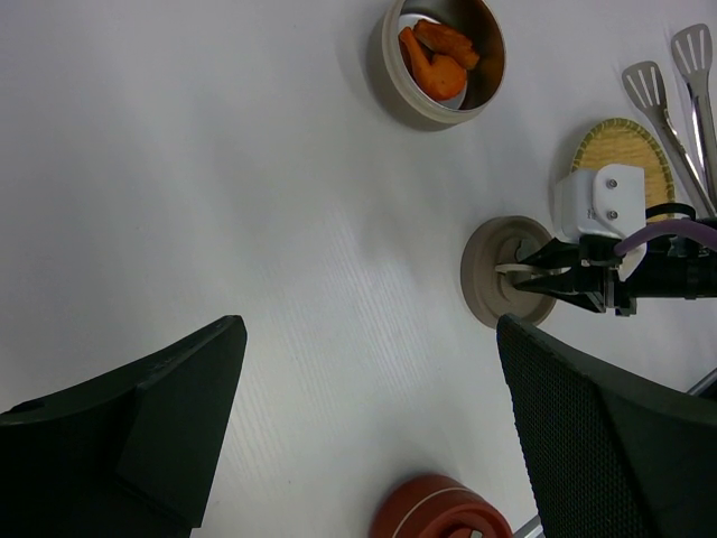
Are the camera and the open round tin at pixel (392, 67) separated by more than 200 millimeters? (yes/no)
Yes.
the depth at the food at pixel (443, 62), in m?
Maybe 0.383 meters.
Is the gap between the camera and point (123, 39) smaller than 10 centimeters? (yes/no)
No.
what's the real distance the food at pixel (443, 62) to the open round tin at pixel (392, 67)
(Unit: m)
Estimated: 0.065 meters.
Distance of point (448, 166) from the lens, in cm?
It's about 41.5 centimeters away.
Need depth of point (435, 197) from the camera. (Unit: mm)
Roughly 408 millimeters from the viewpoint.
